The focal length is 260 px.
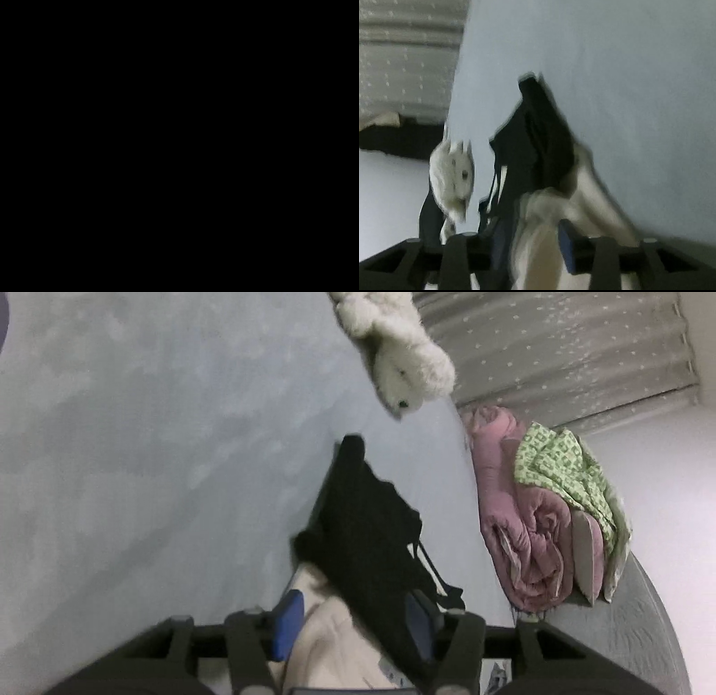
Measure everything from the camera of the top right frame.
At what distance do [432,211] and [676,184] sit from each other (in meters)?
1.113

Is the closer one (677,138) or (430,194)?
(677,138)

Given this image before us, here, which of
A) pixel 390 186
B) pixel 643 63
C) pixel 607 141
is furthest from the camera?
pixel 390 186

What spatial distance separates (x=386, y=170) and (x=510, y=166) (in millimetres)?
2563

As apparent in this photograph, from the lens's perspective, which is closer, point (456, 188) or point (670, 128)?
point (670, 128)

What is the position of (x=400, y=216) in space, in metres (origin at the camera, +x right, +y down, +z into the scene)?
(-1.274, 0.653, 2.083)

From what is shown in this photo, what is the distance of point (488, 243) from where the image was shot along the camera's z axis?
9.0 cm

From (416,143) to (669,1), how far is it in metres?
2.742

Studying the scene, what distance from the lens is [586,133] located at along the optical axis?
204 mm

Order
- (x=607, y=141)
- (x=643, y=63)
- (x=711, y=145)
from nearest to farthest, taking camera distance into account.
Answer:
(x=711, y=145), (x=643, y=63), (x=607, y=141)

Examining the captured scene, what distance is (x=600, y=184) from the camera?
175 mm

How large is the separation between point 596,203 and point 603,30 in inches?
5.30

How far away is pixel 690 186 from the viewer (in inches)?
4.41

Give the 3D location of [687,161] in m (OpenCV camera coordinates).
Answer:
(0.077, 0.008, 0.116)

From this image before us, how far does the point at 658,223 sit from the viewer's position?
0.423ft

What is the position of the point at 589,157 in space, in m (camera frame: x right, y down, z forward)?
(0.040, 0.009, 0.196)

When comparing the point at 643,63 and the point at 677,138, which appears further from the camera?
the point at 643,63

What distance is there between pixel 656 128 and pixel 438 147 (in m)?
0.656

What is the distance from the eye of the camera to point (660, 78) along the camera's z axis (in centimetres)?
13.6

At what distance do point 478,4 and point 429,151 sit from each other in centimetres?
203.2

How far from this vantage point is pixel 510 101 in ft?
1.294

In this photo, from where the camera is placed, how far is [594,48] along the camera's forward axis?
0.200 m

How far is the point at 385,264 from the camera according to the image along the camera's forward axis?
66 millimetres
